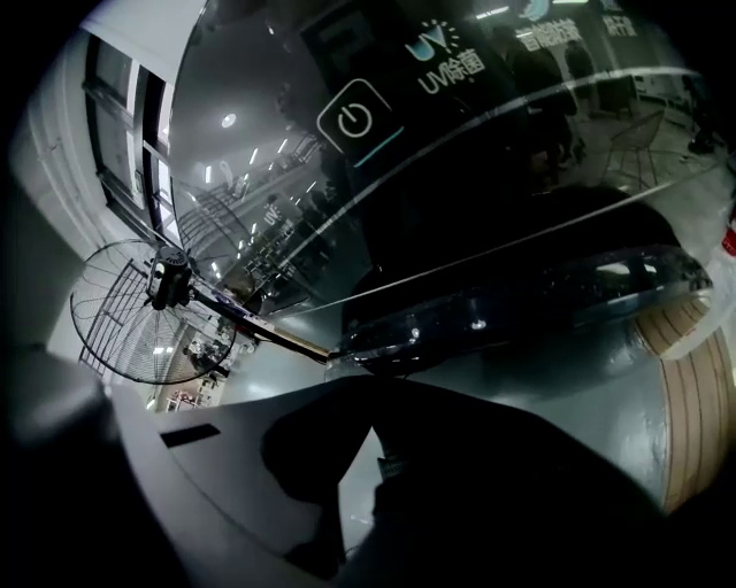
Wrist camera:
If you measured from the camera, would the spot at pixel (311, 373) or the spot at pixel (269, 381) be closer? Reply in plain English. It looks like the spot at pixel (311, 373) is nearer.
Does the spot at pixel (271, 366) fall at a range of less than 10 feet from the camera? Return a boolean. True
Checking: how far is the spot at pixel (274, 362) from my camera right now? Reply in plain English. The camera is 6 feet from the spot at pixel (274, 362).
dist the spot at pixel (311, 373) to the spot at pixel (269, 381)? Reply in plain English. That's roughly 3 feet.
